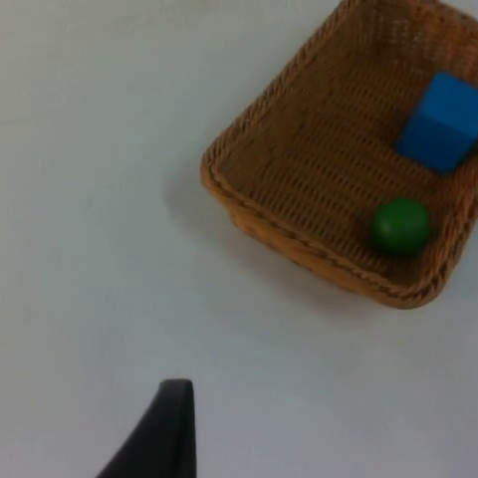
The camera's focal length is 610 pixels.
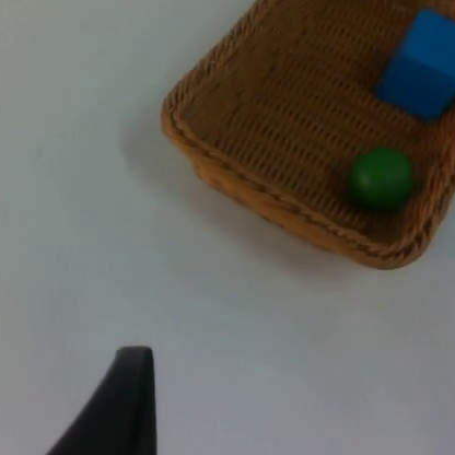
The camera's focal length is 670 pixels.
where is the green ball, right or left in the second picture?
right
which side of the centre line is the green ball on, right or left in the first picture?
right
